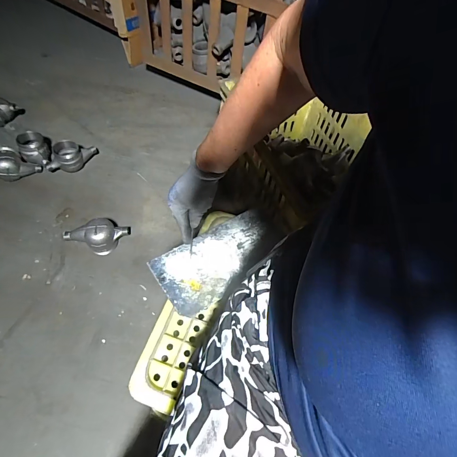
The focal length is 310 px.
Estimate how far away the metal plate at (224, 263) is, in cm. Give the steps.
Edges: (166, 296), (275, 226)
Actual span ≈ 22.4 cm
Apparent span = √((275 − 166)² + (296 − 226)²) = 130 px
Depth = focal length × actual span / apparent span = 310 × 22.4 / 130 = 53.4 cm
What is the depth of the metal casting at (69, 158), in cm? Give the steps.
Edges: (52, 153), (98, 153)
Actual span ≈ 14.6 cm
Apparent span = 98 − 52 = 46 px
Depth = focal length × actual span / apparent span = 310 × 14.6 / 46 = 98.4 cm
